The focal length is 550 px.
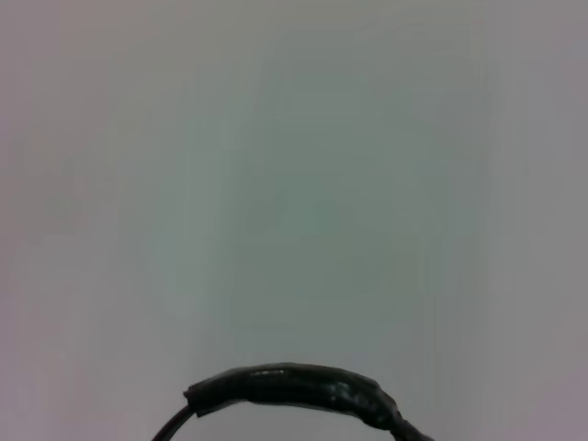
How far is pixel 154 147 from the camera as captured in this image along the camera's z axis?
1.782 feet

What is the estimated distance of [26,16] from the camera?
584mm

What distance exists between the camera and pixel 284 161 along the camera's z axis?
49.8 cm

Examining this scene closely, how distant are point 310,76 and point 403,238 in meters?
0.165

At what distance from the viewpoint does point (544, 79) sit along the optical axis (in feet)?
1.362

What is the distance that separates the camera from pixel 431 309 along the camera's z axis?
0.437m

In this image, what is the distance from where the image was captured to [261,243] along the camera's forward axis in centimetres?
50.1

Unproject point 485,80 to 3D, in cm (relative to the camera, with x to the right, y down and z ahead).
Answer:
(14.3, -11.0, 43.4)

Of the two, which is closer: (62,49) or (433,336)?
(433,336)

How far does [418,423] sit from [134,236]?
1.024 feet

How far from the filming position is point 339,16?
19.02 inches

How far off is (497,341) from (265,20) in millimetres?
336

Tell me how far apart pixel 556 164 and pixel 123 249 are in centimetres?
39.3

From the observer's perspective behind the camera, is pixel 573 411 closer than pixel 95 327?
Yes

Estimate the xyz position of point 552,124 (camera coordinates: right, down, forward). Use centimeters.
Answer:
(18.3, -7.1, 40.8)

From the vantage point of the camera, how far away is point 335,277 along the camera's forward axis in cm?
47.3

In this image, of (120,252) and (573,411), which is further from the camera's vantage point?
(120,252)
